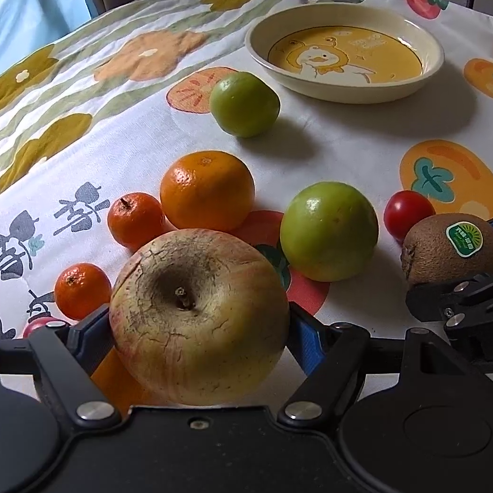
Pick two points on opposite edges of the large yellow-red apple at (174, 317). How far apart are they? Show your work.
Actual size ~ 6.5 cm
Endpoints: (109, 317), (289, 317)
Size in the image = 289 - 109 = 180 px
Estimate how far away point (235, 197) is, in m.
0.206
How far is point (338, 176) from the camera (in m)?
0.234
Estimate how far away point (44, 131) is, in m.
0.711
